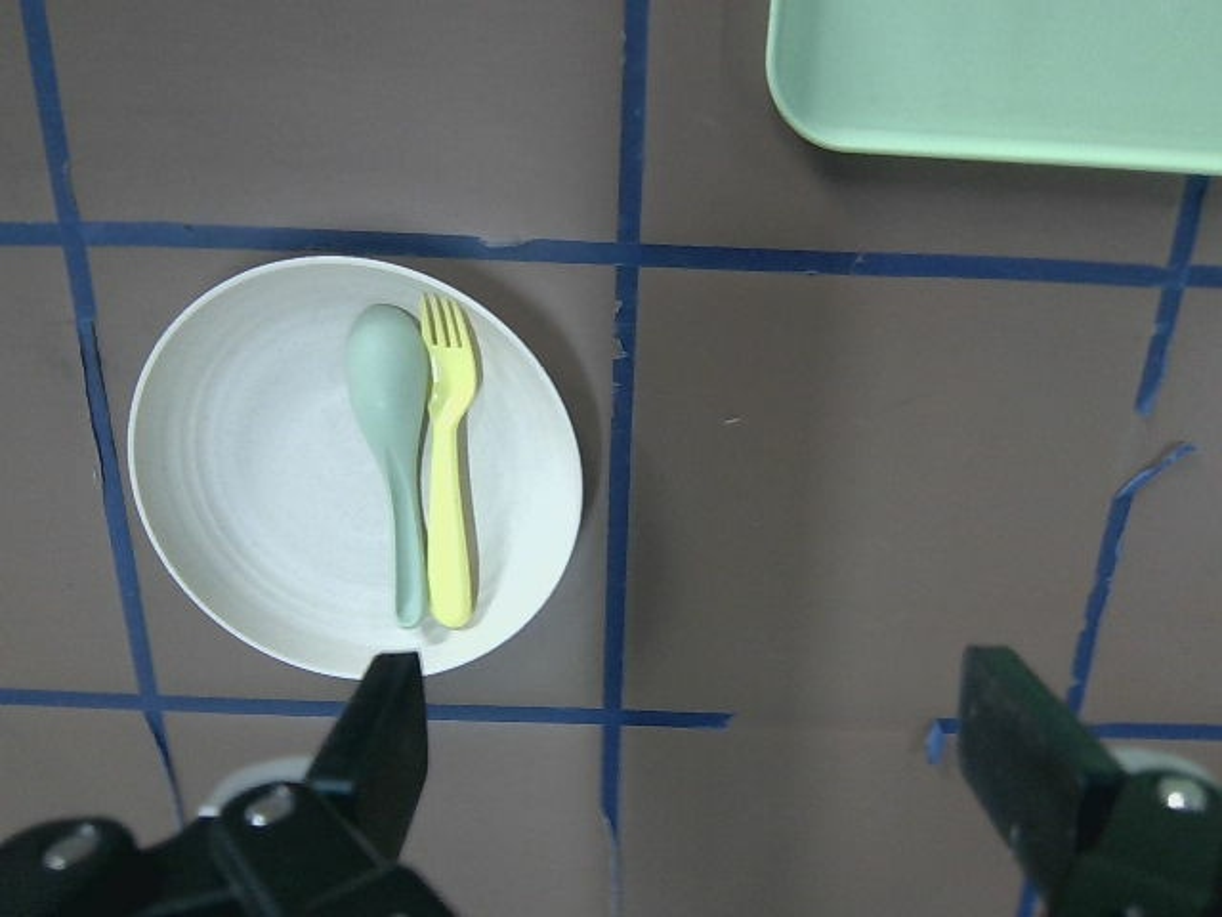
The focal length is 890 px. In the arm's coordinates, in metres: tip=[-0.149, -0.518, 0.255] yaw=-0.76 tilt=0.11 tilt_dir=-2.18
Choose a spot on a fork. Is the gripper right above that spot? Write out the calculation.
Fork: pixel (447, 335)
Where the gripper would land: (653, 364)
Gap right in the image ≈ -0.091 m
Gap up in the image ≈ 0.017 m
Image right, in the arm's axes = (cos(yaw), sin(yaw)) = (cos(-0.76), sin(-0.76)) = (0.725, -0.689)
Image up, in the arm's axes = (-sin(yaw), cos(yaw)) = (0.689, 0.725)
Move = gap right × image right + gap up × image up = -0.091 × (0.725, -0.689) + 0.017 × (0.689, 0.725) = (-0.054, 0.075) m
Goal = tip + move = (-0.149, -0.518) + (-0.054, 0.075) = (-0.203, -0.443) m
Distance to move = √((-0.054)² + 0.075²) = 0.092 m
Lined up (within 0.02 m)? 0.092 ≥ 0.02, so no
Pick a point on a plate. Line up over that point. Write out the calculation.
Plate: pixel (256, 478)
Where the gripper would land: (653, 364)
Gap right in the image ≈ -0.189 m
Gap up in the image ≈ -0.050 m
Image right, in the arm's axes = (cos(yaw), sin(yaw)) = (cos(-0.76), sin(-0.76)) = (0.725, -0.689)
Image up, in the arm's axes = (-sin(yaw), cos(yaw)) = (0.689, 0.725)
Move = gap right × image right + gap up × image up = -0.189 × (0.725, -0.689) + (-0.050) × (0.689, 0.725) = (-0.171, 0.094) m
Goal = tip + move = (-0.149, -0.518) + (-0.171, 0.094) = (-0.320, -0.424) m
Distance to move = √((-0.171)² + 0.094²) = 0.195 m
Lined up to begin with (within 0.02 m)? 0.195 ≥ 0.02, so no
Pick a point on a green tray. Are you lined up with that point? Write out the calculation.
Green tray: pixel (1110, 85)
Where the gripper would land: (653, 364)
Gap right in the image ≈ 0.189 m
Gap up in the image ≈ 0.113 m
Image right, in the arm's axes = (cos(yaw), sin(yaw)) = (cos(-0.76), sin(-0.76)) = (0.725, -0.689)
Image up, in the arm's axes = (-sin(yaw), cos(yaw)) = (0.689, 0.725)
Move = gap right × image right + gap up × image up = 0.189 × (0.725, -0.689) + 0.113 × (0.689, 0.725) = (0.215, -0.048) m
Goal = tip + move = (-0.149, -0.518) + (0.215, -0.048) = (0.066, -0.566) m
Distance to move = √(0.215² + (-0.048)²) = 0.220 m
Lined up (within 0.02 m)? 0.220 ≥ 0.02, so no
